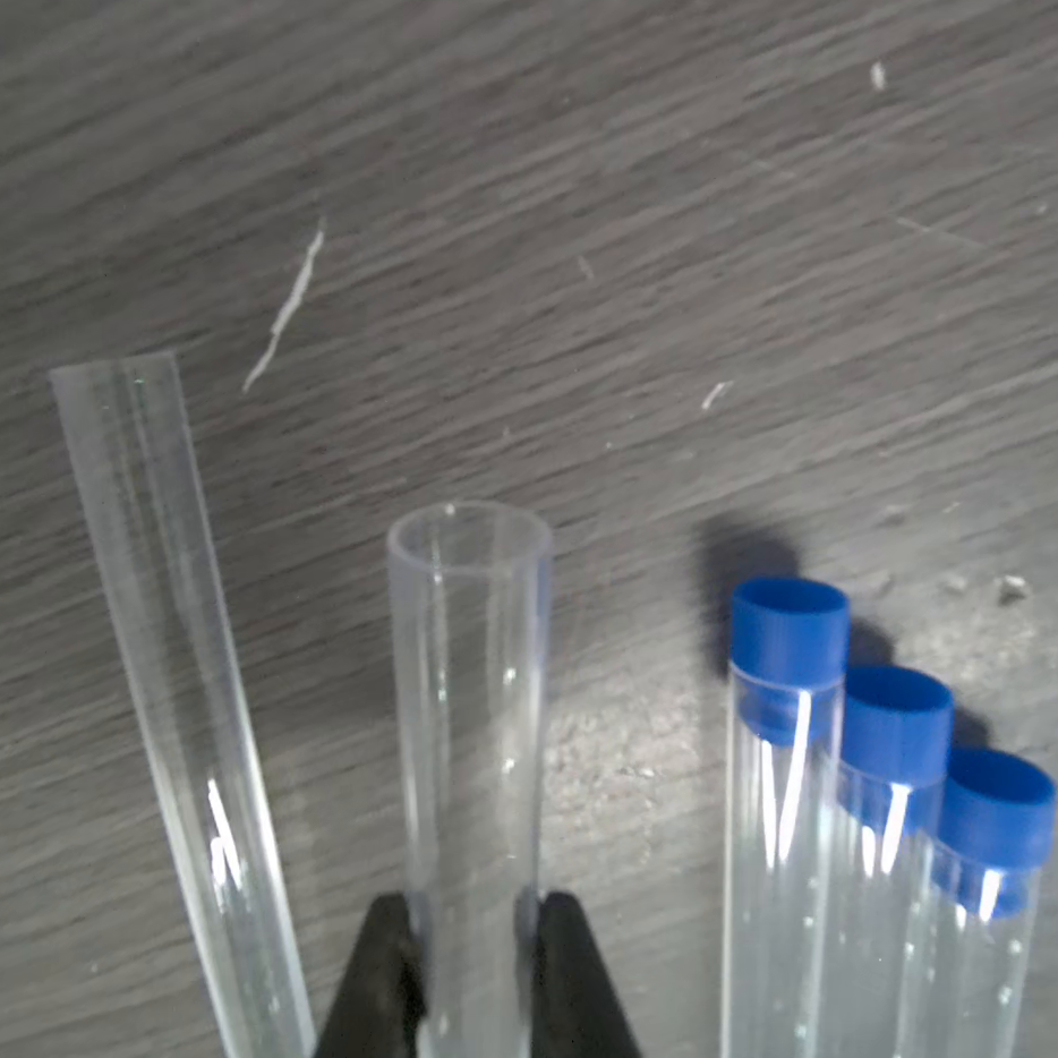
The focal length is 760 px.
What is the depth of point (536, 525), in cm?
11.2
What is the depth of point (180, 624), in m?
0.12
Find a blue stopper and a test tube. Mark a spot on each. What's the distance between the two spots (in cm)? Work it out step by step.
Blue stopper: at (995, 811), depth ≈ 10.7 cm
Test tube: at (791, 613), depth ≈ 10.2 cm
Gap across the image ≈ 4.1 cm
Depth gap = 10.7 - 10.2 = 0.5 cm
Total distance = √(gap across the image² + depth gap²) = √(4.1² + 0.5²) = 4.1 cm
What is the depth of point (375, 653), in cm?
11.8
